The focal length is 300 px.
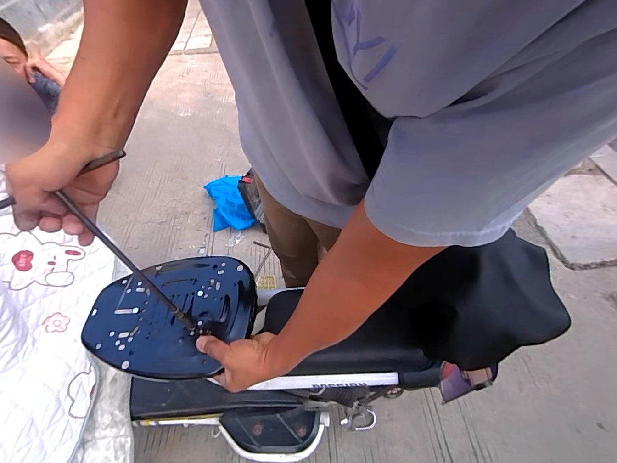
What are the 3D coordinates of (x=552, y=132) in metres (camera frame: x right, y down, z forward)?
(0.130, -0.053, 0.158)

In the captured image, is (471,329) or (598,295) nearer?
(471,329)

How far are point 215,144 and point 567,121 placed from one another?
201.9 cm

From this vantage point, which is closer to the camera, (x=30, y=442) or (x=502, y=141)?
(x=502, y=141)

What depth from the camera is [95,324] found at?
0.52m

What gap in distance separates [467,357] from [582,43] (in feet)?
1.14

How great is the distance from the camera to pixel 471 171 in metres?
0.20

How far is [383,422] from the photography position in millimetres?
983

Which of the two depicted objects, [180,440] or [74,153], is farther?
[180,440]

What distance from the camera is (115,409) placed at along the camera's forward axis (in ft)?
2.32

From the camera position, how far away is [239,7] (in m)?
0.21

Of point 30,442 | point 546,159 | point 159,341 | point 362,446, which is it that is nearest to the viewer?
point 546,159

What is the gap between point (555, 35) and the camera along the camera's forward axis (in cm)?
12.7

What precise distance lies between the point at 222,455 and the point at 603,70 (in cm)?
118.6

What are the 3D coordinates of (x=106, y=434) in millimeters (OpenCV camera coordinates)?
(-488, 491, 714)

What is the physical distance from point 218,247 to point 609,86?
4.744 feet

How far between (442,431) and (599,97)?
3.691ft

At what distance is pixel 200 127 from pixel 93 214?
183.2 centimetres

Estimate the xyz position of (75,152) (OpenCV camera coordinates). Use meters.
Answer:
(-0.244, -0.082, 0.308)

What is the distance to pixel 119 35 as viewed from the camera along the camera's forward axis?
312 millimetres

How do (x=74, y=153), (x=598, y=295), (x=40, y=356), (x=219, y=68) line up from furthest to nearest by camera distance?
(x=219, y=68) → (x=598, y=295) → (x=40, y=356) → (x=74, y=153)

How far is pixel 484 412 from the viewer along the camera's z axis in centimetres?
98.9

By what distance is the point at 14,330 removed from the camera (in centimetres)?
64.2
